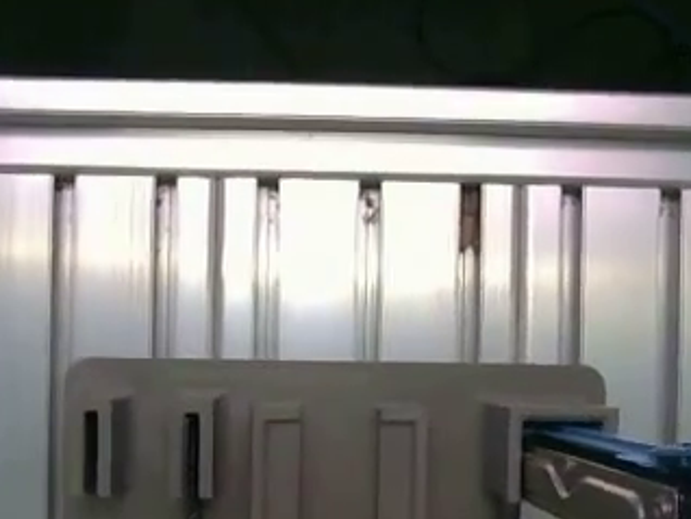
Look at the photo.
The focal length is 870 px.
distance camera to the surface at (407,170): 34.8 cm
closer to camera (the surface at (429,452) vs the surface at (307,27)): the surface at (429,452)
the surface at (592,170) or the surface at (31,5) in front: the surface at (592,170)
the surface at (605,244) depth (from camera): 34.8 cm
